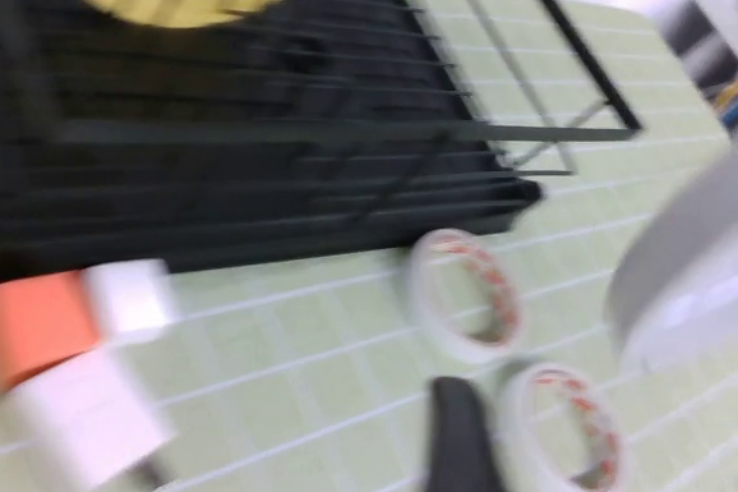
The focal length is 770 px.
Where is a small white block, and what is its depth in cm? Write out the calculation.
Location: (129, 292)
Endpoints: (122, 262), (140, 342)
Size in pixels = √((140 − 122)² + (342 − 262)²) = 82 px
Physical size ≈ 3.9 cm
Depth = focal length × physical size / size in pixels = 770 × 3.9 / 82 = 36.6 cm
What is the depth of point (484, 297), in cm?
54.4
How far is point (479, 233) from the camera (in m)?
0.573
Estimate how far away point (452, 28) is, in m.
0.732
